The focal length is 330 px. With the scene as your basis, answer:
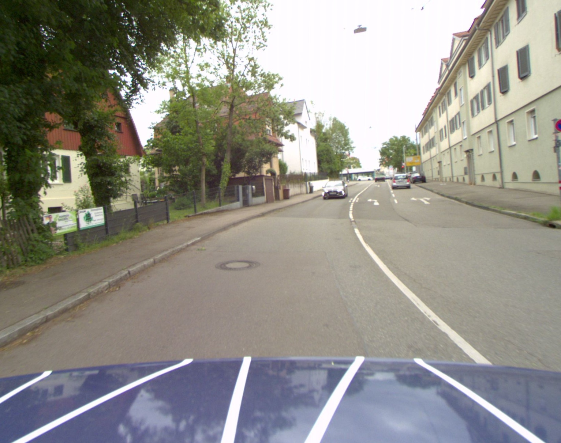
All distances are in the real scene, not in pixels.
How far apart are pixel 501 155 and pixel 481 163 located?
16.4ft

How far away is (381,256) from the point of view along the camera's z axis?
7.73 metres

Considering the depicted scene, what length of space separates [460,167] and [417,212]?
21691mm

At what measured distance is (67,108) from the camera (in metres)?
7.41

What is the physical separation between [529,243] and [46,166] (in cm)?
1122

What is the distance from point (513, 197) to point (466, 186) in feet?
43.7

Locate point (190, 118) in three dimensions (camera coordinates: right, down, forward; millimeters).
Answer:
(-5166, -5869, 18102)

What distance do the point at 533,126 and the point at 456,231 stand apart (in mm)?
10897

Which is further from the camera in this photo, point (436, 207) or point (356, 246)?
point (436, 207)

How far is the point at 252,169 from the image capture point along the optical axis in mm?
24133

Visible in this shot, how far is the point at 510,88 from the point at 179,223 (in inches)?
752

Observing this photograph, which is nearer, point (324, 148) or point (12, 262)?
point (12, 262)

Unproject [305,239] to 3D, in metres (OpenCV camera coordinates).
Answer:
(0.66, 0.50, 9.91)

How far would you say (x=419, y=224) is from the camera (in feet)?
41.5

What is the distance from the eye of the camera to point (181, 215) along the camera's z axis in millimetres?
16183

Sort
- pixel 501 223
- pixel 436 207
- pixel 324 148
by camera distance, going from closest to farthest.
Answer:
1. pixel 501 223
2. pixel 436 207
3. pixel 324 148

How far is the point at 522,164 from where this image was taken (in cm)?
1895

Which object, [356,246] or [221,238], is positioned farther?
[221,238]

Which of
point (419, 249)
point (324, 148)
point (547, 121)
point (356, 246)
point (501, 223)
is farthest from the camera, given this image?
point (324, 148)

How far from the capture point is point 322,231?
11.5 meters

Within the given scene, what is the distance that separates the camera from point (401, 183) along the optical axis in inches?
1378

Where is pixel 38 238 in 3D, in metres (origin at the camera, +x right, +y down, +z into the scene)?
(-5.07, 0.37, 6.54)

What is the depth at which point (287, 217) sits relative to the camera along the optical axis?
1596 cm
